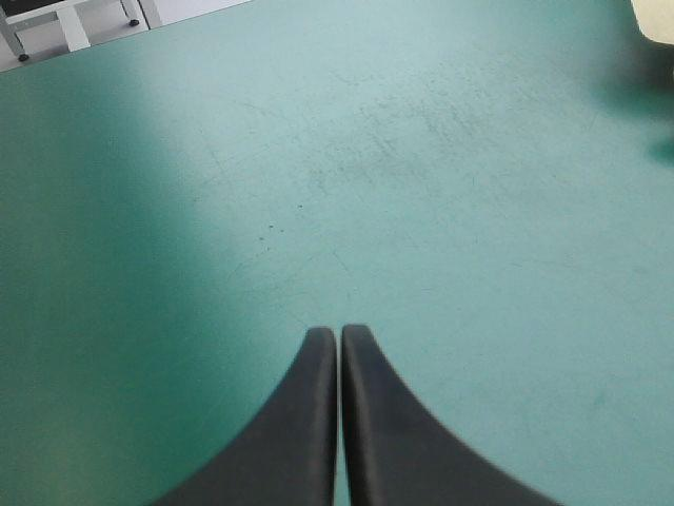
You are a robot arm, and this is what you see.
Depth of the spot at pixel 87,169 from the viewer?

Approximately 47.9 centimetres

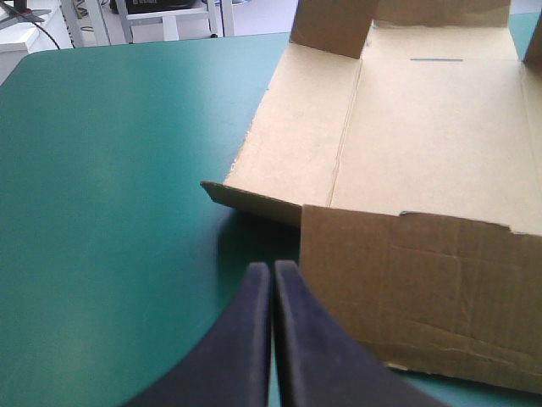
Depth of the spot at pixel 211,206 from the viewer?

Approximately 39.9 centimetres

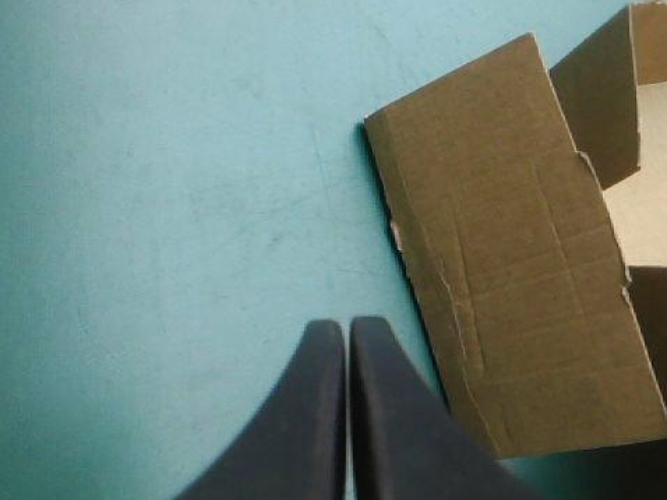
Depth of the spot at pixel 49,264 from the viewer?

Approximately 29.5 centimetres

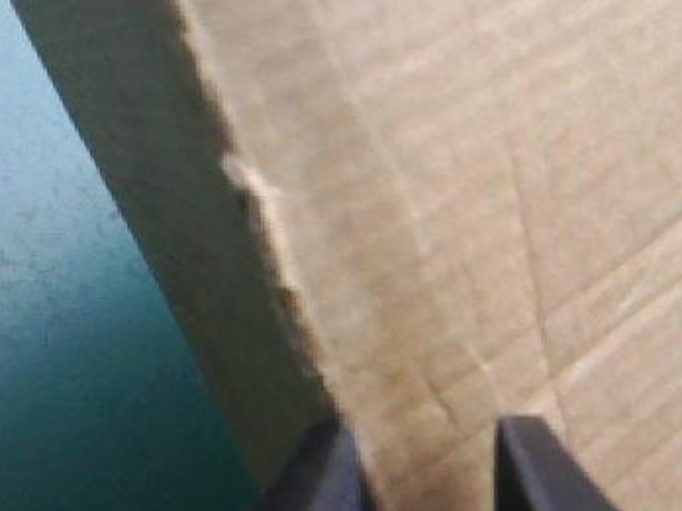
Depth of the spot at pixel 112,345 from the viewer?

Approximately 37.0 centimetres

